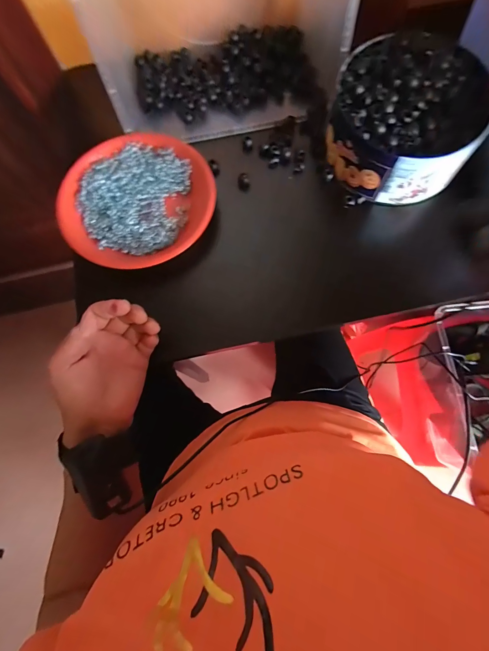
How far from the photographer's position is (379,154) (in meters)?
0.34

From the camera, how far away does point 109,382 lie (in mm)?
285

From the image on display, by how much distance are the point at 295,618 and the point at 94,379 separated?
0.23m

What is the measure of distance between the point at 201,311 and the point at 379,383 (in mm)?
455

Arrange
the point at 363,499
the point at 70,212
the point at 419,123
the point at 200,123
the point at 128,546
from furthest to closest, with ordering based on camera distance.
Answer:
1. the point at 200,123
2. the point at 70,212
3. the point at 419,123
4. the point at 128,546
5. the point at 363,499

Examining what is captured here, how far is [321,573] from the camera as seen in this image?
0.17 metres

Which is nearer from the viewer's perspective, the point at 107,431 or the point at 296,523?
the point at 296,523

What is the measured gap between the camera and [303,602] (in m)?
0.16

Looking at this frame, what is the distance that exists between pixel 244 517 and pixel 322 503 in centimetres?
5.9

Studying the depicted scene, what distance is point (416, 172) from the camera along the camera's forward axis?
337 millimetres

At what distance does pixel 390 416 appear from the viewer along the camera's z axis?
2.178ft

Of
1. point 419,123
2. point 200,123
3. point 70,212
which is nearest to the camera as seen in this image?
point 419,123

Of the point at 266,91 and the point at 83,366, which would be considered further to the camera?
the point at 266,91

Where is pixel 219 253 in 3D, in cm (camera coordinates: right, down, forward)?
(-4.9, -14.2, 58.5)

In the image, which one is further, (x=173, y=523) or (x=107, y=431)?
(x=107, y=431)

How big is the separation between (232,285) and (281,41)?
0.39 metres

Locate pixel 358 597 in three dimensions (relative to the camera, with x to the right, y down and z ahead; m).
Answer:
(0.061, 0.147, 0.150)

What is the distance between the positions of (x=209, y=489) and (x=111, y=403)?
124 millimetres

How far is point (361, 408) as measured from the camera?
1.536ft

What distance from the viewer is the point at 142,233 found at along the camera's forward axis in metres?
0.38

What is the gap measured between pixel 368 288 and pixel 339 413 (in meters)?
0.32

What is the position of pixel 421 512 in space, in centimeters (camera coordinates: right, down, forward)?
(10.7, 11.3, 16.9)

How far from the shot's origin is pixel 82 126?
1.853 feet
